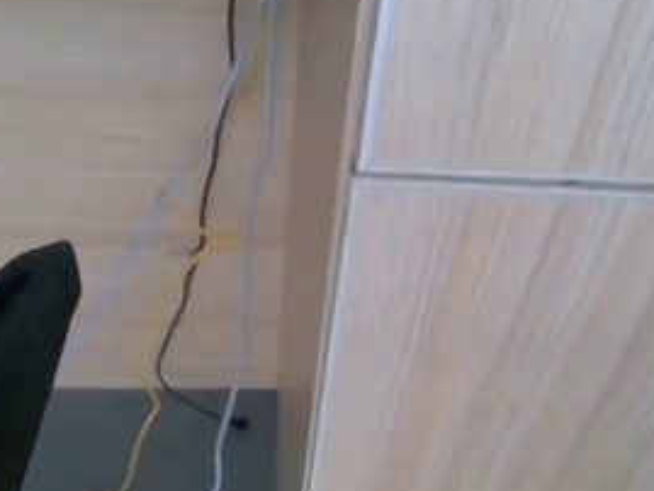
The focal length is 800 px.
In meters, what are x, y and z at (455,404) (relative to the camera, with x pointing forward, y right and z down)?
(0.505, 0.081, 0.103)

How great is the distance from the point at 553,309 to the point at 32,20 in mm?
627

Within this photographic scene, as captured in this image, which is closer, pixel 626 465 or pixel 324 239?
pixel 324 239

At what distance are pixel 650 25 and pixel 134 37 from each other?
624mm

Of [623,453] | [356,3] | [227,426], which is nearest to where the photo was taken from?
[356,3]

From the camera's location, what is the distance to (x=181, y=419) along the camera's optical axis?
1174 mm

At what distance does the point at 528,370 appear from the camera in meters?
0.487

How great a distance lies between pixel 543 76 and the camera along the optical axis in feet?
1.096

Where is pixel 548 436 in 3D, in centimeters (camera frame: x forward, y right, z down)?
(53.2, 14.8, 13.0)

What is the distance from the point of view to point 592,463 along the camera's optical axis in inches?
21.78

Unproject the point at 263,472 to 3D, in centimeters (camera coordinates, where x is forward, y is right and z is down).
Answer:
(113.2, -9.1, 33.0)

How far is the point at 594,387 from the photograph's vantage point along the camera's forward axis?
0.502 metres

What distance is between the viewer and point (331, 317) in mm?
444

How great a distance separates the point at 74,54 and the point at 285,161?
25.4 centimetres

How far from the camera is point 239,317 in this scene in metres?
1.117

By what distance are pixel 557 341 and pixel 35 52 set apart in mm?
636

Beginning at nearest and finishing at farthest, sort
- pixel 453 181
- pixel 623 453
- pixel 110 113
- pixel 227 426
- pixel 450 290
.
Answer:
pixel 453 181, pixel 450 290, pixel 623 453, pixel 110 113, pixel 227 426

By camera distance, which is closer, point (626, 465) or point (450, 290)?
point (450, 290)

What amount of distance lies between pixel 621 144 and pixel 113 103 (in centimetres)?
65.0

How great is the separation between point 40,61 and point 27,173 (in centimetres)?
15.3

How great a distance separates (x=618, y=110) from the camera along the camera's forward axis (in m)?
0.348

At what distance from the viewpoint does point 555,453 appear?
544 mm

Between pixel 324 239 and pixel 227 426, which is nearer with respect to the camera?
pixel 324 239
